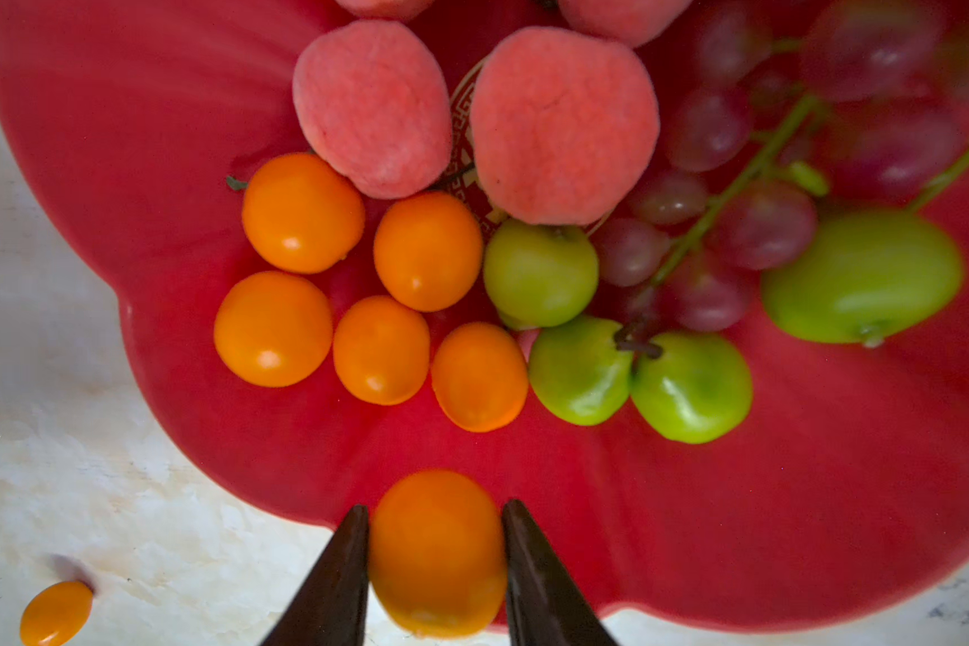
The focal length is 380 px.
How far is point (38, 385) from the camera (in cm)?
19.5
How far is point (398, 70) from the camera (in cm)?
8.3
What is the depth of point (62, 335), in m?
0.181
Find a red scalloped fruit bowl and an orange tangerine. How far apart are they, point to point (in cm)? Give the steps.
Red scalloped fruit bowl: pixel (116, 135), depth ≈ 10.0 cm
Orange tangerine: pixel (437, 558), depth ≈ 7.6 cm
Difference across the image ≈ 12.4 cm
Depth difference = 10.0 − 7.6 = 2.4 cm
Straight-line distance = √(difference across the image² + depth difference²) = √(12.4² + 2.4²) = 12.6 cm
